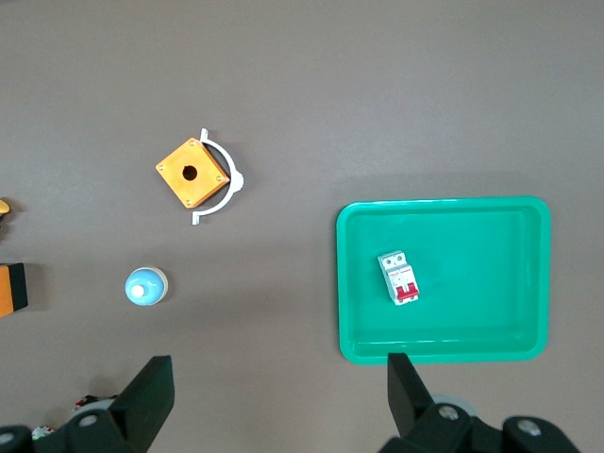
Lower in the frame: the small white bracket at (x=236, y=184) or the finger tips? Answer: In the frame, the finger tips appear lower than the small white bracket at (x=236, y=184).
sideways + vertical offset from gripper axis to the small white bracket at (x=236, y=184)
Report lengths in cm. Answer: Slide 9.2 centimetres left and 8.0 centimetres up.
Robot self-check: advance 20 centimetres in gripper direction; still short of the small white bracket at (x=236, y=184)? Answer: Yes
